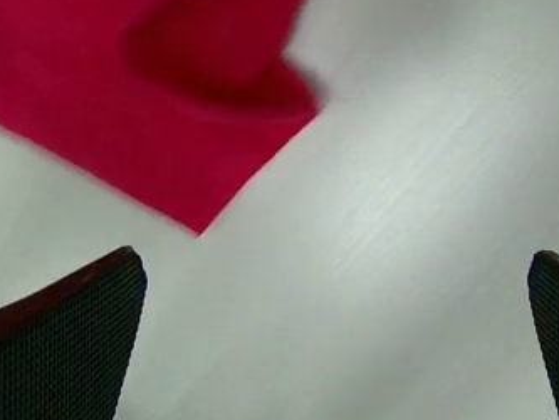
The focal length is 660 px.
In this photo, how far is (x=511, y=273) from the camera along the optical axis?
337mm

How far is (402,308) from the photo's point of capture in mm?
355

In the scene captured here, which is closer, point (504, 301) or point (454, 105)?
point (454, 105)

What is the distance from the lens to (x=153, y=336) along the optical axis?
0.39 m

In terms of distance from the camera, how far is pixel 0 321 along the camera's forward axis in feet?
0.34

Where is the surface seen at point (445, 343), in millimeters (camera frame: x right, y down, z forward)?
(93, 74, 362)

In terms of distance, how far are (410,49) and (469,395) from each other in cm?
20.3

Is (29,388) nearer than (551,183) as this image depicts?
Yes

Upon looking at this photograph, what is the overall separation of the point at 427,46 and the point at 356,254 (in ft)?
0.37

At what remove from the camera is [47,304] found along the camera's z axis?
0.362 feet

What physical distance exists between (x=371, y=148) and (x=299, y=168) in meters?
0.04

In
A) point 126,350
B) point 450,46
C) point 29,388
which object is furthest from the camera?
point 450,46

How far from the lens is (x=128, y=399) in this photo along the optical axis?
40.7 cm

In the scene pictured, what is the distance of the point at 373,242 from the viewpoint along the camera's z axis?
13.43 inches

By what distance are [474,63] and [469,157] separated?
47mm

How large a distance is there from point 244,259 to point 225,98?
8.9cm

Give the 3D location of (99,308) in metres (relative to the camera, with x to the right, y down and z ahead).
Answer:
(-0.032, 0.018, 0.124)

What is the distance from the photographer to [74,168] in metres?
0.35

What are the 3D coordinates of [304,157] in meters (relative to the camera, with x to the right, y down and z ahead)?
(0.013, -0.026, 0.326)

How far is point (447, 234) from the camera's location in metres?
0.33

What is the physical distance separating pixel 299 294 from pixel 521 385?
13.8 cm

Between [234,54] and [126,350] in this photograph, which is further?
[234,54]

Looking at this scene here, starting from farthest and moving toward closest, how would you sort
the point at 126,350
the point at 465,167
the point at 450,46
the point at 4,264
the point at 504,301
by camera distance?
the point at 4,264 → the point at 504,301 → the point at 465,167 → the point at 450,46 → the point at 126,350
